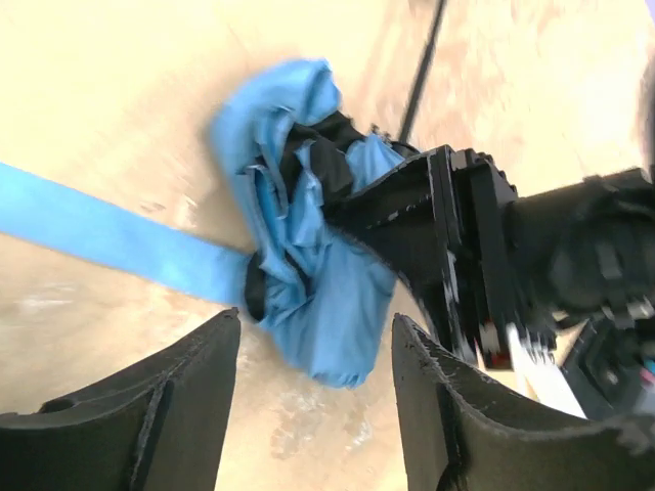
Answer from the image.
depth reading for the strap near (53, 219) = 222 millimetres
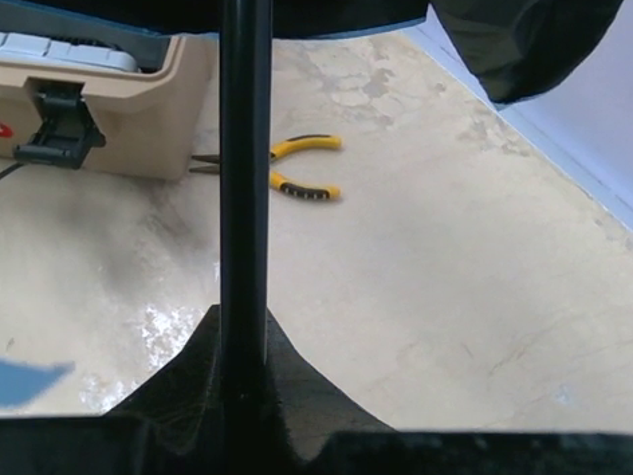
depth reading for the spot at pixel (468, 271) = 584 millimetres
